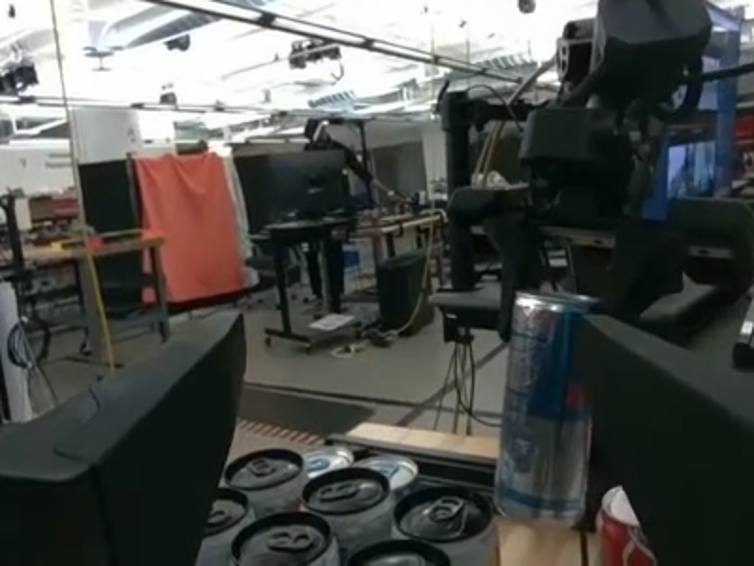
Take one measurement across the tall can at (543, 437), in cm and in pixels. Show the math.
Real span: about 12.4 cm
Edges: (537, 518), (556, 294)
Apparent span = sqrt((556 - 537)^2 + (518 - 294)^2) = 225 px
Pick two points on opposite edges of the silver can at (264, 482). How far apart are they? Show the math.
Real span: about 4.3 cm
Edges: (238, 489), (304, 474)
Apparent span = sqrt((304 - 238)^2 + (489 - 474)^2) = 68 px
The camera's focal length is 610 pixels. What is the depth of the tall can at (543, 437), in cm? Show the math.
Distance from the camera = focal length * real span / apparent span = 610 * 12.4 / 225 = 33.6 cm
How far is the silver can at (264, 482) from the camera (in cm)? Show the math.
Distance from the camera = focal length * real span / apparent span = 610 * 4.3 / 68 = 38.6 cm
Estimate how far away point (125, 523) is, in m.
0.063
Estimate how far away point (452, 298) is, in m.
1.227
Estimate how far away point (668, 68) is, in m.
0.357
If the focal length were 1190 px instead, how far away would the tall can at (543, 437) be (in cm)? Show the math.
Distance from the camera = focal length * real span / apparent span = 1190 * 12.4 / 225 = 65.6 cm
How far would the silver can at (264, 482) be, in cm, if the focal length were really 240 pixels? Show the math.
Distance from the camera = focal length * real span / apparent span = 240 * 4.3 / 68 = 15.2 cm
